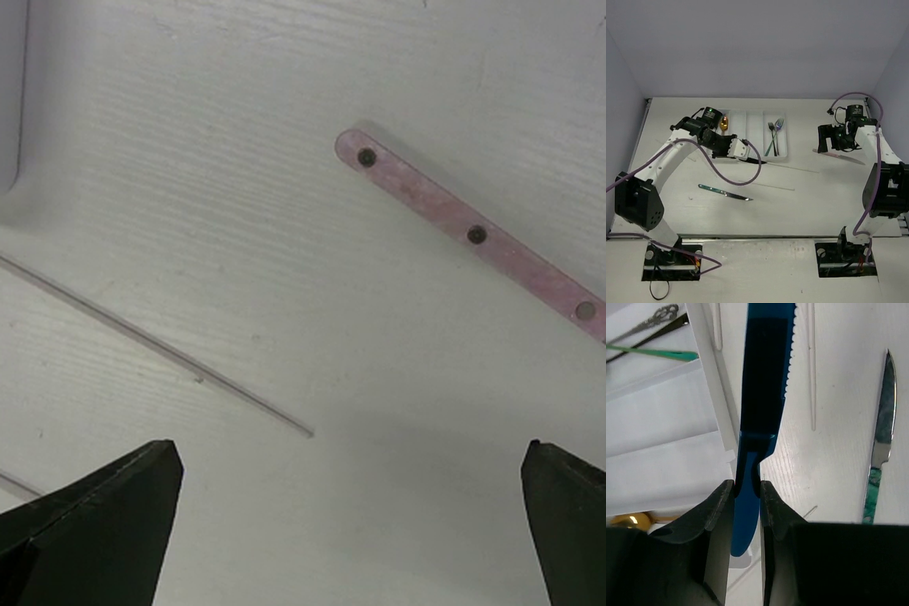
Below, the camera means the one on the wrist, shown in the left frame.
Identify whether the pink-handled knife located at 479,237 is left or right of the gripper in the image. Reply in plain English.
To bring the tool in line with the pink-handled knife located at 479,237, nudge it right.

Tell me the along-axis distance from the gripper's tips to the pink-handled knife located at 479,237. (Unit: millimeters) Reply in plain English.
The fingertips would draw level with the pink-handled knife located at 479,237 after a forward move of 94 millimeters.

